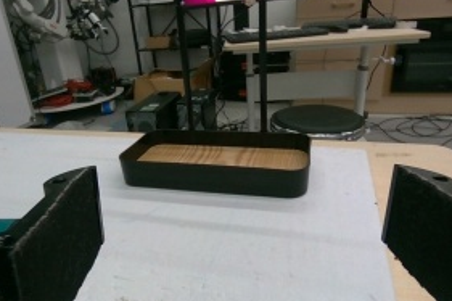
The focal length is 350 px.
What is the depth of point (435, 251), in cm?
8.2
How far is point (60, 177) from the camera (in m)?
0.087
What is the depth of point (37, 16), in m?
2.531
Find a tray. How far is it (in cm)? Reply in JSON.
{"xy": [195, 171], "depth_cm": 34.4}
